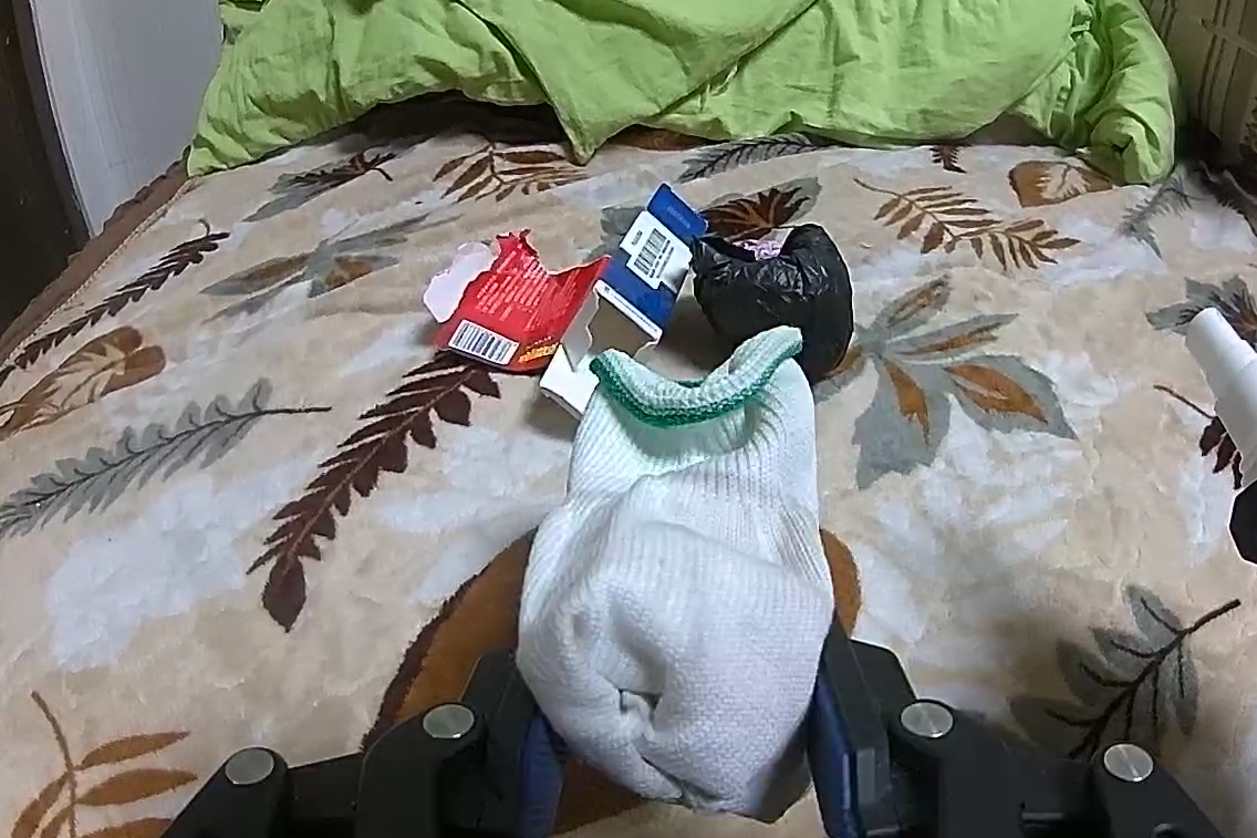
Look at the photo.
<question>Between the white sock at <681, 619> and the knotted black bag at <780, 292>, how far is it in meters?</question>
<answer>Just about 0.214 meters.</answer>
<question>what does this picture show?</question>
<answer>A gripper holds a white knitted item above a leaf-patterned blanket, with torn packaging and a black plastic bag lying behind it.</answer>
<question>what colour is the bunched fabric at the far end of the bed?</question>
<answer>Lime green</answer>
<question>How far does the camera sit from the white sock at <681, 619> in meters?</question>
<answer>Roughly 0.080 meters.</answer>
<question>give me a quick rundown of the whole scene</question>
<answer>A gripper is holding a white knitted item with a green-trimmed opening over a bed. Behind it on the patterned blanket are torn red and blue-and-white card packaging and a crumpled black plastic bag. Bright green fabric is bunched up at the far end.</answer>
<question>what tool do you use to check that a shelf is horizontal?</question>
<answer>A spirit level</answer>
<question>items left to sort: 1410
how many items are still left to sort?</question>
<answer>There are 1410 items left to sort.</answer>
